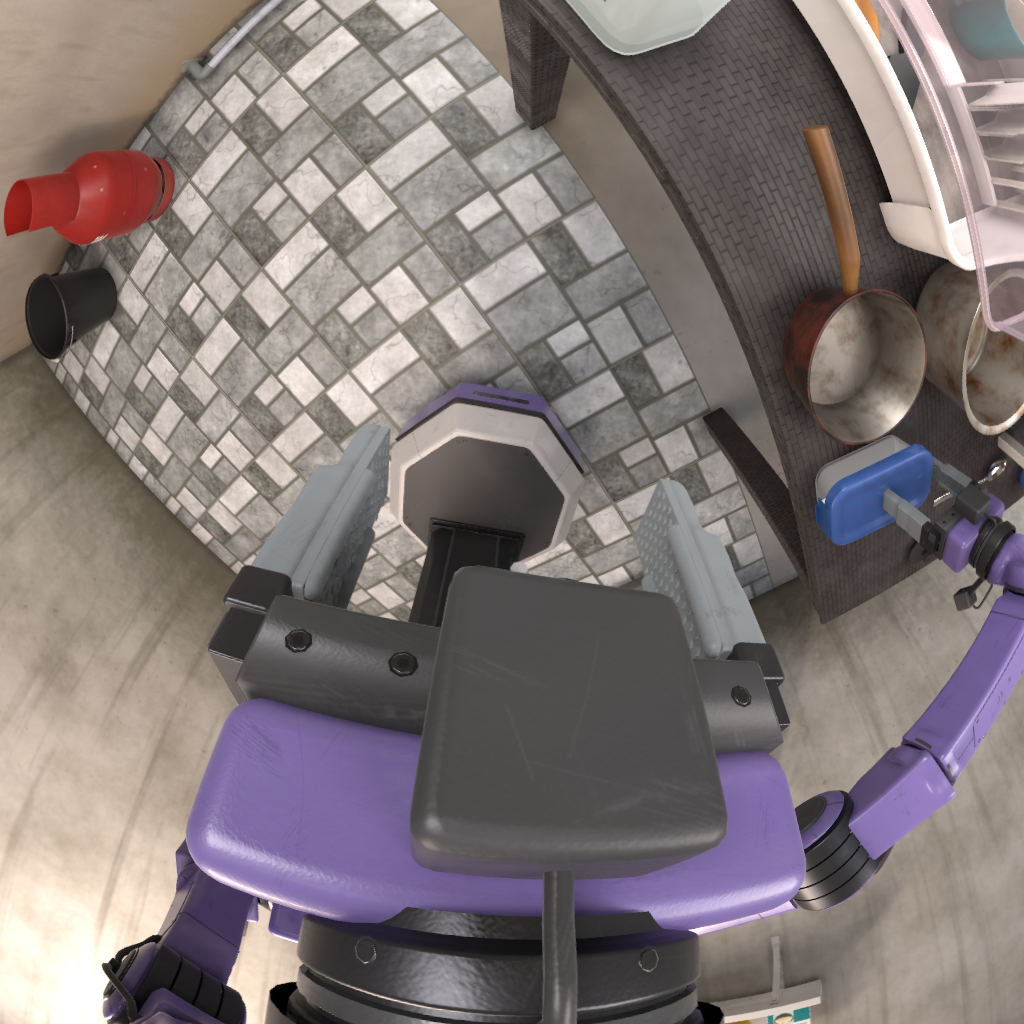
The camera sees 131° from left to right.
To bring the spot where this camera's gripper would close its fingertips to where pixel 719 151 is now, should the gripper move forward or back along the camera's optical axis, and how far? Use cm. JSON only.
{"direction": "forward", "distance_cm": 12.0}

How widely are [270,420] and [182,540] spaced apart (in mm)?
767

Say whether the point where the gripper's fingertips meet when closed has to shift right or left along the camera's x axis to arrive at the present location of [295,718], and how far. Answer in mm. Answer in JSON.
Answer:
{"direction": "left", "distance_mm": 34}

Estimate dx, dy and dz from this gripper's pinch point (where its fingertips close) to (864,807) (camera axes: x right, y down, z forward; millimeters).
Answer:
(274, 242, 60)

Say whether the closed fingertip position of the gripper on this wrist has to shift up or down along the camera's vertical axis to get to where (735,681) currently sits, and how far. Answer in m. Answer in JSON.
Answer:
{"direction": "down", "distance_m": 0.042}

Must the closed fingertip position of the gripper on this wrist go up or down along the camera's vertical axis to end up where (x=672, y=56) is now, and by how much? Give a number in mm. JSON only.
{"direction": "up", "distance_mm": 387}

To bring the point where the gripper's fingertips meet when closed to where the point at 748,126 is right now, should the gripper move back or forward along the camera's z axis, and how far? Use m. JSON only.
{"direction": "forward", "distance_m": 0.099}

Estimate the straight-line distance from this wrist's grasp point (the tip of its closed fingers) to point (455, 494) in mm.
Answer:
942

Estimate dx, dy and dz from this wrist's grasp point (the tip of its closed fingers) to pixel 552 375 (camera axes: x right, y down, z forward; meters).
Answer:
(0.105, -0.354, 0.992)

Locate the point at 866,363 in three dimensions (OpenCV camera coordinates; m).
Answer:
(0.402, -0.169, 0.376)

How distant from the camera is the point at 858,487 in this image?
0.403 meters

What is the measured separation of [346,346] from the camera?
1110 mm

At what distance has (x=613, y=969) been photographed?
2.9 cm

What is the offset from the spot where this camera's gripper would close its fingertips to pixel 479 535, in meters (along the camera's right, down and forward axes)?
(-0.086, 0.069, 0.972)

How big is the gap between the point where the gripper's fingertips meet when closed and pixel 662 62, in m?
0.407

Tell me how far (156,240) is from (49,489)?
967mm

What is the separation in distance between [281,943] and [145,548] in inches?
63.09

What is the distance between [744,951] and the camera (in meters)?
0.714

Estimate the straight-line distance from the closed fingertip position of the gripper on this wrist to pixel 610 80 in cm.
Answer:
37.9

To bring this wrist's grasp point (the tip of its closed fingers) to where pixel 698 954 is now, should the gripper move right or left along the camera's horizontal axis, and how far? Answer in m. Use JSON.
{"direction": "right", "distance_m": 0.023}
